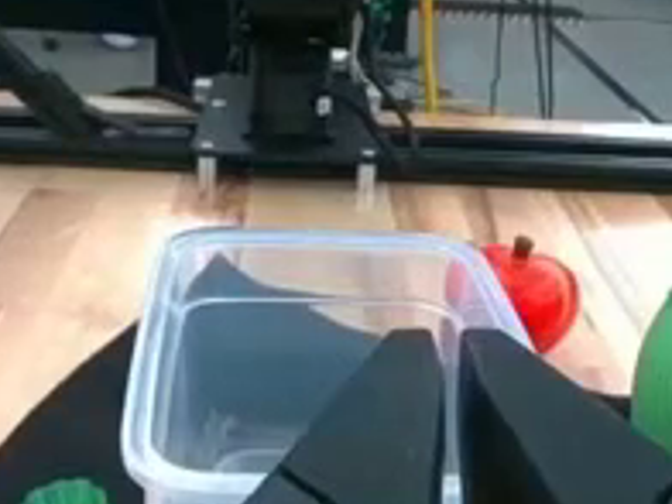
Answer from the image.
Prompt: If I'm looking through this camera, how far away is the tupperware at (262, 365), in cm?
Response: 44.4 centimetres or so.

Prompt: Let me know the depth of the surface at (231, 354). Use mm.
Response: Roughly 441 millimetres.

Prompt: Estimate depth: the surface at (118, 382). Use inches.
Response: About 19.2 inches.

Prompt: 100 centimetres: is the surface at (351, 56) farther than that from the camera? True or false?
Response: False.

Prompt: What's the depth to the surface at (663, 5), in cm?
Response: 514.2 centimetres or so.

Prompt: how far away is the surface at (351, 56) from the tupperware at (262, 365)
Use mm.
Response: Just about 388 millimetres.

